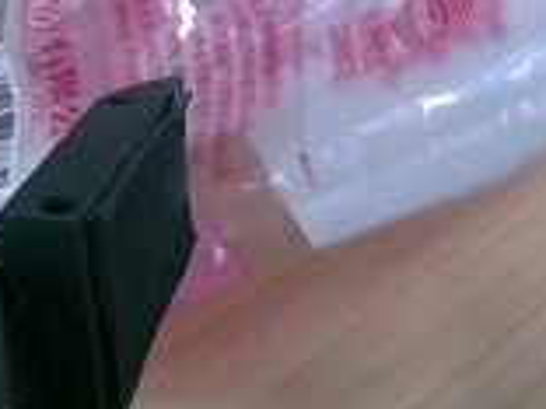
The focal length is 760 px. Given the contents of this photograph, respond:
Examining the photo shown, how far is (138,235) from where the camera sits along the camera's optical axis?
0.083m

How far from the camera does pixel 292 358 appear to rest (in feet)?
0.568

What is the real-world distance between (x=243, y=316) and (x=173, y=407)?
0.080 ft

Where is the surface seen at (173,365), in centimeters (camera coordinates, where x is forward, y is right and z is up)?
(17.7, -2.2, -3.5)

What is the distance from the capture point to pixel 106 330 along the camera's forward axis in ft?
0.251

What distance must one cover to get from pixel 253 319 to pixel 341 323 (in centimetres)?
2.0

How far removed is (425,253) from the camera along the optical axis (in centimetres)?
18.0

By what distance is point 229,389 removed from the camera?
172 millimetres

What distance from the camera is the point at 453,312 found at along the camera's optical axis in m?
0.172

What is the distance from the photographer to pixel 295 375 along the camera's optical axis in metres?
0.171

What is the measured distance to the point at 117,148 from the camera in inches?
3.31

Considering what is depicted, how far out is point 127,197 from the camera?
80mm

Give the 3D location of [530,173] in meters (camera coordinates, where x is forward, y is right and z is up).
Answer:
(0.186, 0.065, 0.008)

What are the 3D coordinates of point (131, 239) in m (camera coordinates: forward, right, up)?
(0.081, -0.014, -0.003)
